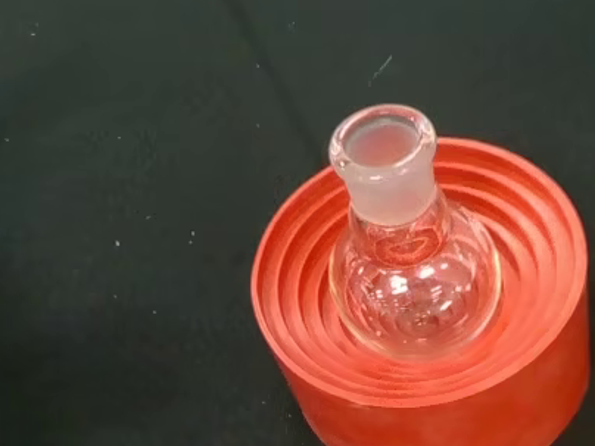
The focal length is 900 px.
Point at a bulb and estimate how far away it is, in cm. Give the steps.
Position in the image: (416, 283)
Opposite edges: (330, 269), (455, 206)
Size in the image = sqrt((455 - 330)**2 + (269 - 206)**2) = 140 px
Actual size ~ 4.1 cm
Depth = focal length * actual size / size in the image = 900 * 4.1 / 140 = 26.4 cm
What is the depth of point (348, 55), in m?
0.390
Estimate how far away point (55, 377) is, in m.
0.320
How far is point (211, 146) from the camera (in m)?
0.375
